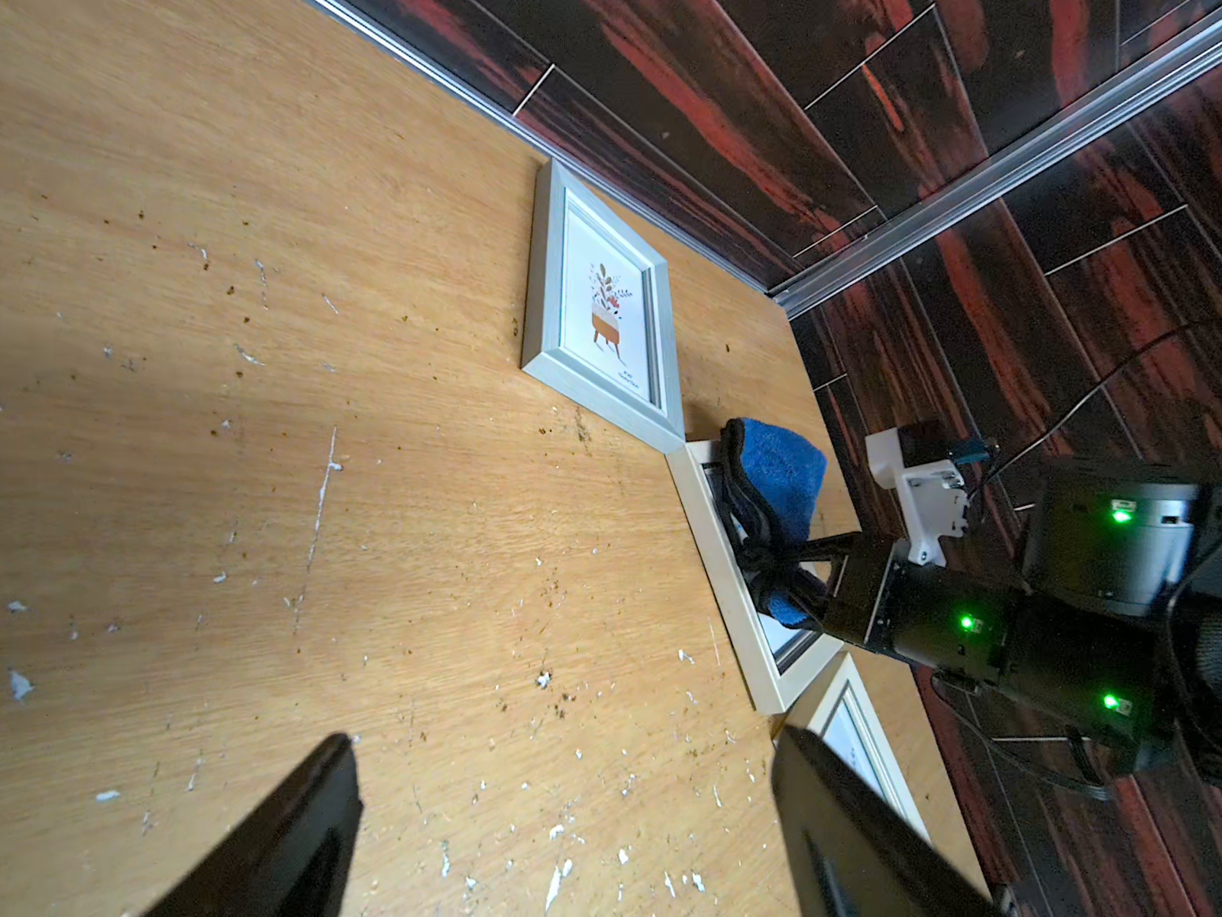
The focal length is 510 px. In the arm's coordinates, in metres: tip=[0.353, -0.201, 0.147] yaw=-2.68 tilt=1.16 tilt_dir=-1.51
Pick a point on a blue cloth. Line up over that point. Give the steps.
Blue cloth: pixel (783, 463)
Where the gripper would land: (299, 769)
Offset right in the image: about 0.313 m
Offset up in the image: about 0.212 m
Image right, in the arm's axes = (cos(yaw), sin(yaw)) = (cos(-2.68), sin(-2.68)) = (-0.895, -0.445)
Image up, in the arm's axes = (-sin(yaw), cos(yaw)) = (0.445, -0.895)
Move = offset right * image right + offset up * image up = 0.313 * (-0.895, -0.445) + 0.212 * (0.445, -0.895) = (-0.186, -0.329) m
Target = tip + move = (0.353, -0.201) + (-0.186, -0.329) = (0.167, -0.530) m
Length of the move = sqrt((-0.186)^2 + (-0.329)^2) = 0.378 m
Lined up to begin with (within 0.02 m)? 0.378 >= 0.02, so no
